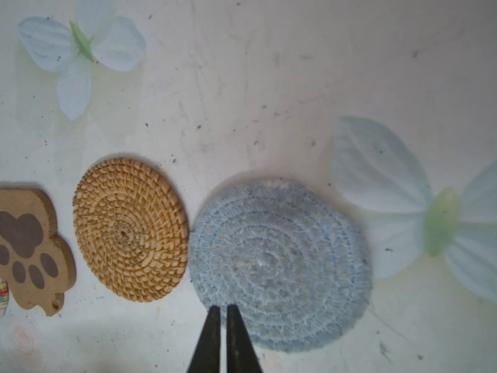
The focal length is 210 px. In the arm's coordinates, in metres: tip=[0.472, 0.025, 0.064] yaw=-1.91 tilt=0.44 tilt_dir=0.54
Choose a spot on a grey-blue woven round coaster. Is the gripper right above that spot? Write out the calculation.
Grey-blue woven round coaster: pixel (280, 264)
Where the gripper would land: (243, 268)
Offset right in the image ≈ 0.022 m
Offset up in the image ≈ 0.006 m
Image right, in the arm's axes = (cos(yaw), sin(yaw)) = (cos(-1.91), sin(-1.91)) = (-0.333, -0.943)
Image up, in the arm's axes = (-sin(yaw), cos(yaw)) = (0.943, -0.333)
Move = offset right × image right + offset up × image up = 0.022 × (-0.333, -0.943) + 0.006 × (0.943, -0.333) = (-0.002, -0.023) m
New position = tip + move = (0.472, 0.025) + (-0.002, -0.023) = (0.470, 0.002) m
Length of the move = √((-0.002)² + (-0.023)²) = 0.023 m
Lined up (within 0.02 m)? 0.023 ≥ 0.02, so no
